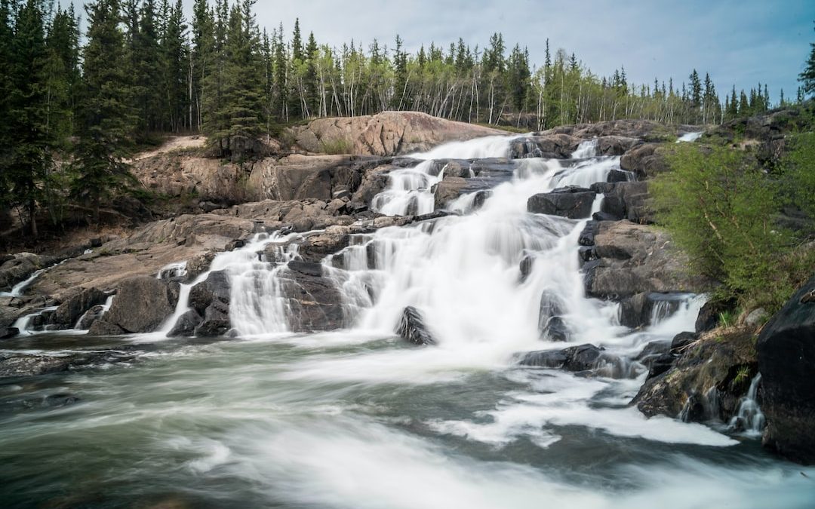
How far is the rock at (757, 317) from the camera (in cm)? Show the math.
Opposite edges: (743, 319), (768, 319)
True size: about 35.3 cm
Size in pixels = 768 - 743 = 25 px
Focal length: about 520 px
Distance = focal length * true size / size in pixels = 520 * 35.3 / 25 = 734.2 cm
